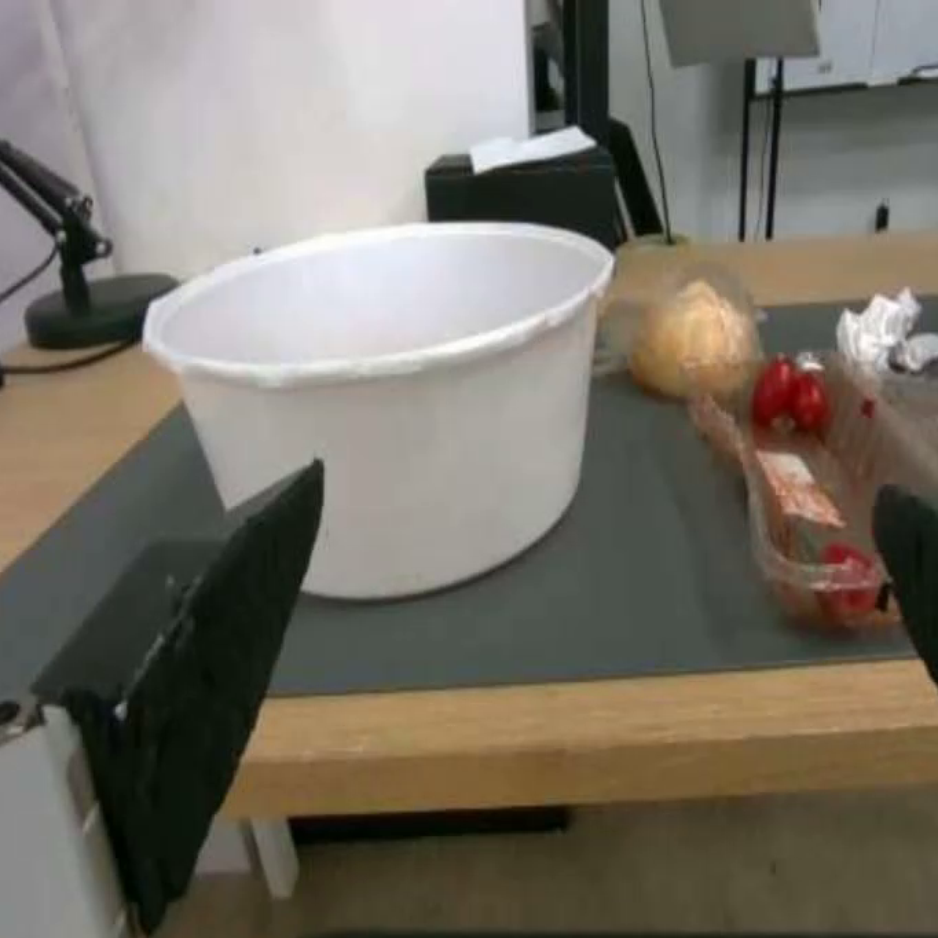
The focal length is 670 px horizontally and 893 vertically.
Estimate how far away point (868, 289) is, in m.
0.62
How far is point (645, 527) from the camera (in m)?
0.33
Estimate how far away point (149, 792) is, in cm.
7.4
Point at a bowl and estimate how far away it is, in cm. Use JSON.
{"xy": [394, 399], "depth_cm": 24.2}
